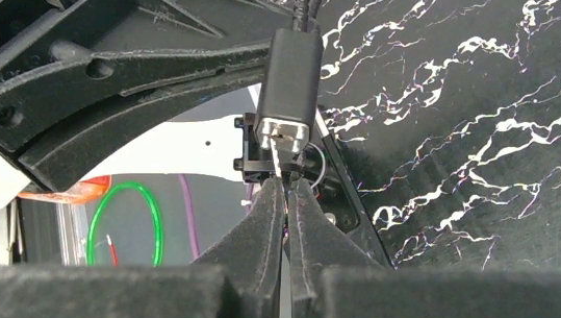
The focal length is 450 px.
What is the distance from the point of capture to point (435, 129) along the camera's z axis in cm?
52.0

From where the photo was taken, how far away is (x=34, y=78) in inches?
5.84

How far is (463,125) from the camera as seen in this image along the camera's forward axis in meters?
0.502

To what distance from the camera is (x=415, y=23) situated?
559 mm

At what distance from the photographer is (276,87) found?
0.456 ft

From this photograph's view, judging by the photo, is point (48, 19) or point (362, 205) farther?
point (362, 205)

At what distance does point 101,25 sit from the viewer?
171 millimetres

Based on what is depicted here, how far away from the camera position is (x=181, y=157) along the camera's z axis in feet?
1.560

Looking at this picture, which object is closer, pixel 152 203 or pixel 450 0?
pixel 450 0

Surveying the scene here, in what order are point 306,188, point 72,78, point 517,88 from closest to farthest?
point 306,188
point 72,78
point 517,88

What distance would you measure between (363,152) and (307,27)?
0.426m

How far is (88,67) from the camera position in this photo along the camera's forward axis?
15.6 centimetres

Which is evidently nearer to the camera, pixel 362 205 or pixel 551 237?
pixel 551 237

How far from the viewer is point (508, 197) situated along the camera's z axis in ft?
1.521

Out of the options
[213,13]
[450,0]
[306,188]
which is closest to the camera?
[306,188]

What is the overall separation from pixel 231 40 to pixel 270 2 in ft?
0.076

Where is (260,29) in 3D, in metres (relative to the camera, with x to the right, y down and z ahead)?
(-0.007, -0.049, 0.169)

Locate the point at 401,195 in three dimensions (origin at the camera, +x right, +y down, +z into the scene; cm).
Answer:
(14.2, 4.2, 52.9)

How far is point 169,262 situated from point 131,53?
23.77 inches

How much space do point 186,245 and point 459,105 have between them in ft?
1.449

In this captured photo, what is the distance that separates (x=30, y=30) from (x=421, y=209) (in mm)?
444

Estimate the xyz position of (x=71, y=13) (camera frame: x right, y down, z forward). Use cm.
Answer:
(-7.5, -5.3, 16.1)

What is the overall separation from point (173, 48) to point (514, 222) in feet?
1.359
